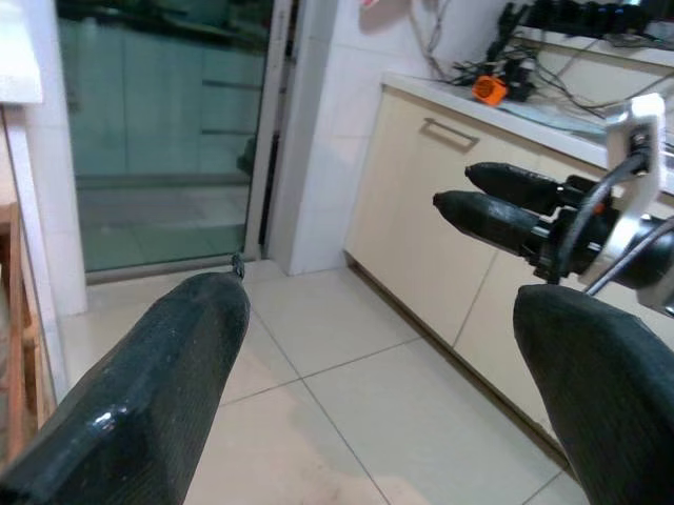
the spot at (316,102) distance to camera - 1219 mm
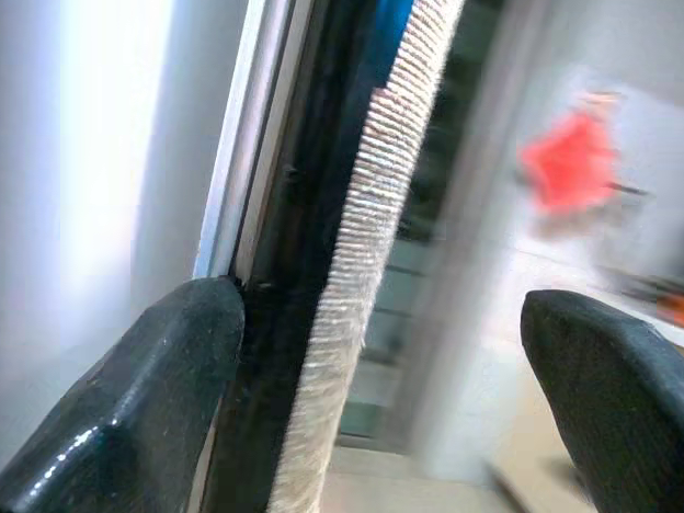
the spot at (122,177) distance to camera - 96 mm
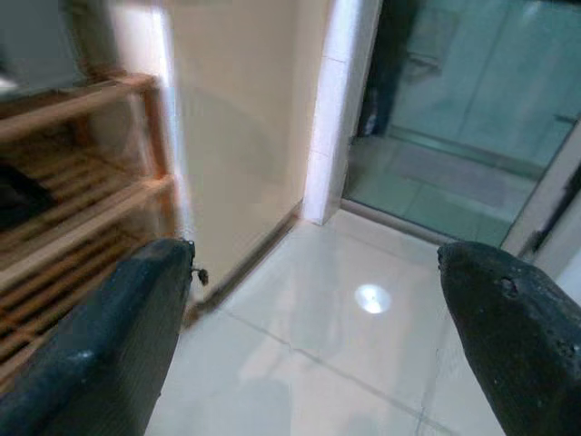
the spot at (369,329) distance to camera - 933 mm
